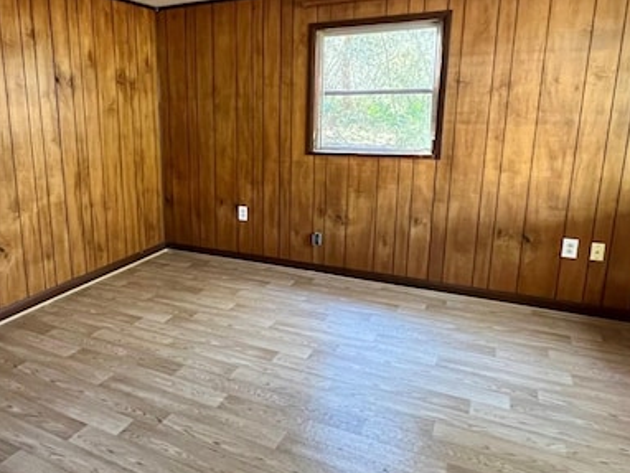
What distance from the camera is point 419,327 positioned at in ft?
10.0

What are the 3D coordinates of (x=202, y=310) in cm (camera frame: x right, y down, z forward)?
(-78, 50, 310)

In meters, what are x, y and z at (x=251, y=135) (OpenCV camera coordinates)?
(-0.55, -0.84, 3.80)

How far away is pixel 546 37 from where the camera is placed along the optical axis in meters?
3.02

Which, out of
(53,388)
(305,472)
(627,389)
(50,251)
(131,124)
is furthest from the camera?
(131,124)

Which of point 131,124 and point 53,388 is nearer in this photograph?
point 53,388

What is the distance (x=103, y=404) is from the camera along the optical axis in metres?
2.07

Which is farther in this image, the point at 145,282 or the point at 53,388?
the point at 145,282

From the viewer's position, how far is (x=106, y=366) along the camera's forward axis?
2369mm

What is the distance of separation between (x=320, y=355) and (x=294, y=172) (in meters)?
1.62

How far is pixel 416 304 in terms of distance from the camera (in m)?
3.40

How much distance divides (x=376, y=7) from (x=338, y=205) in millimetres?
1436

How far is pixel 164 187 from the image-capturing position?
4.19 metres

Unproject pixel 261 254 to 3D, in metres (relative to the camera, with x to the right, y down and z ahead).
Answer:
(-0.49, 0.15, 4.04)

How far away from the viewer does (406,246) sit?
11.8 ft

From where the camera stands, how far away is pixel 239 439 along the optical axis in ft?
6.39

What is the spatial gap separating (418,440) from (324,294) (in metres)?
1.54

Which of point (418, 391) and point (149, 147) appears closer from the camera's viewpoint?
point (418, 391)

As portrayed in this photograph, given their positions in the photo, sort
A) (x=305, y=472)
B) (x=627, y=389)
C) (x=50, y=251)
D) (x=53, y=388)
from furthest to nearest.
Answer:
(x=50, y=251), (x=627, y=389), (x=53, y=388), (x=305, y=472)

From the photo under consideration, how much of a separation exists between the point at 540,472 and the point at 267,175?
2.63 m

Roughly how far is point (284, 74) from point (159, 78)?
1.20 meters

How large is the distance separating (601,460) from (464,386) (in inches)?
22.4

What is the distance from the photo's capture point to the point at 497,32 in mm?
3094
